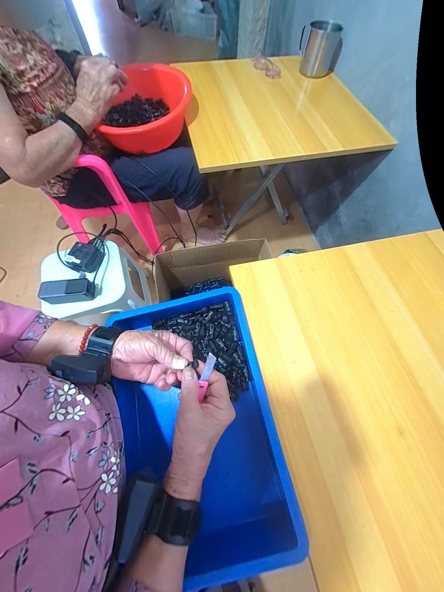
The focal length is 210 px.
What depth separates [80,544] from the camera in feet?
0.601

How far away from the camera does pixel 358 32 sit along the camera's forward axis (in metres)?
0.654

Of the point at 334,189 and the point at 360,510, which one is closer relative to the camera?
the point at 360,510

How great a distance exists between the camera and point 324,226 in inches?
40.01

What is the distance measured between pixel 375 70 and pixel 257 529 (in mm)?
1159

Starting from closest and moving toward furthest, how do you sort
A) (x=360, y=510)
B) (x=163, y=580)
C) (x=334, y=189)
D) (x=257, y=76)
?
(x=163, y=580), (x=360, y=510), (x=257, y=76), (x=334, y=189)

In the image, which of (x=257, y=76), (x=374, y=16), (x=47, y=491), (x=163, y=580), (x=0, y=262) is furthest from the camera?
(x=0, y=262)

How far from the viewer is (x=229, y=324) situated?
1.282 feet

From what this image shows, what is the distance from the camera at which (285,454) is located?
0.291 metres

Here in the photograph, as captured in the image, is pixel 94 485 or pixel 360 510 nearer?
pixel 94 485

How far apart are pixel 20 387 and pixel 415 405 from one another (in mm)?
523

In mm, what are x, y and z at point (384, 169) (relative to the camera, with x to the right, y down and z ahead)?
(527, -412, 670)

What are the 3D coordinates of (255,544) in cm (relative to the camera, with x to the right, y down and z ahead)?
(4.3, 32.2, 26.7)

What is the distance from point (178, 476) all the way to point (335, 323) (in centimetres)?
32.9

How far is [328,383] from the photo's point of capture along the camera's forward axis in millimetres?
329

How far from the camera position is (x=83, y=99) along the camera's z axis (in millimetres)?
510

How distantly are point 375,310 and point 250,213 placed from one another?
946mm

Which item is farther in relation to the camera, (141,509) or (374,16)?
(374,16)

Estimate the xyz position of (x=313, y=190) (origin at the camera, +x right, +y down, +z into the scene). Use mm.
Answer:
(465, -537, 1048)

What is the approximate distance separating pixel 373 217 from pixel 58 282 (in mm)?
1075

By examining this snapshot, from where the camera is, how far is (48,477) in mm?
195

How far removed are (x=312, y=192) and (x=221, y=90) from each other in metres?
0.615

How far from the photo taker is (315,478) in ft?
0.923
